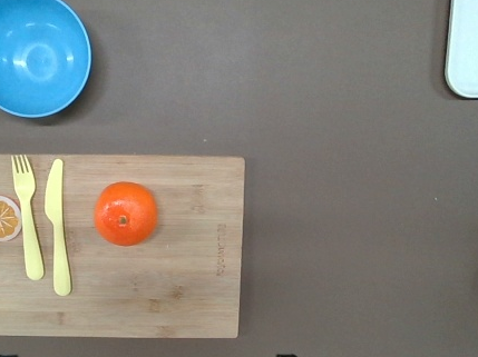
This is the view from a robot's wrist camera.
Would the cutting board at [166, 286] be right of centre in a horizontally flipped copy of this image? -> yes
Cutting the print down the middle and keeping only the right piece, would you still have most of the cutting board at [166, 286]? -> no
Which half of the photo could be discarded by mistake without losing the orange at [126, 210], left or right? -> right
